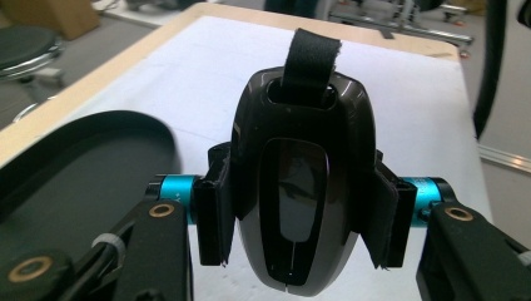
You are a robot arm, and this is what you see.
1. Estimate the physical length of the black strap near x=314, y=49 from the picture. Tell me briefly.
around 19 millimeters
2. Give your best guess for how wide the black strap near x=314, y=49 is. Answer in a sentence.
It measures about 12 millimeters.
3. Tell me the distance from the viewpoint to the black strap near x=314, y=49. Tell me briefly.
Roughly 71 millimeters.
